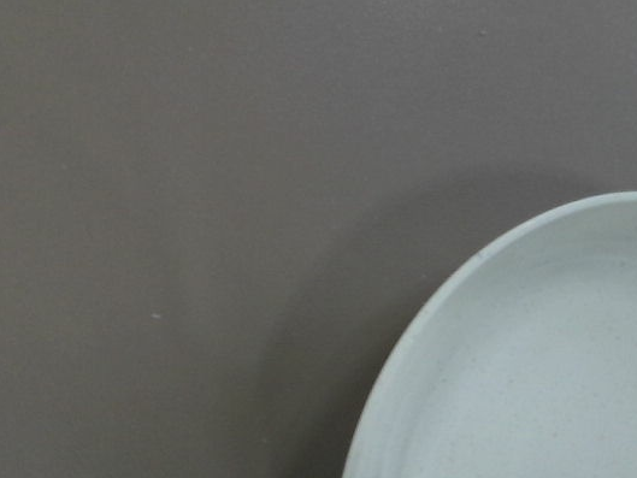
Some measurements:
- point (365, 394) range from camera (metres): 0.17
- measured distance point (599, 436) to point (529, 405) (metres): 0.03
- depth reading for point (603, 55) (metres): 0.21
- measured distance point (603, 55) to point (514, 107) (metres): 0.04
- point (458, 396) camera depth (metres): 0.17
- farther object (point (514, 107) | point (153, 259)): point (514, 107)
- point (529, 405) distance from viewpoint (metres): 0.17
